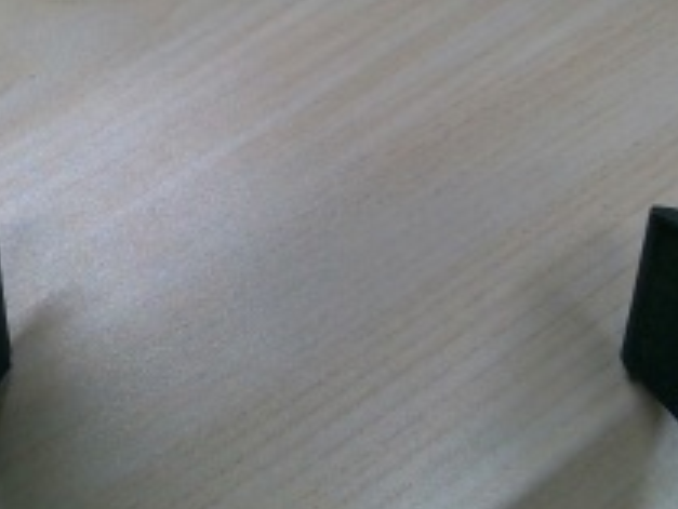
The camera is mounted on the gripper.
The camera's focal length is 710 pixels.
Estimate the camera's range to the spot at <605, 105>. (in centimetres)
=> 16.7 centimetres
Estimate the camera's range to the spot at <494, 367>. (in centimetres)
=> 13.8 centimetres
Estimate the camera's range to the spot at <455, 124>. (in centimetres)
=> 16.1 centimetres
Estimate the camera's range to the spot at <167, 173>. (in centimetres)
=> 14.8 centimetres
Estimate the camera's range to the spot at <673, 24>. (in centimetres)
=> 18.0 centimetres
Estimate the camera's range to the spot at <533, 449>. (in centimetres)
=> 13.3 centimetres
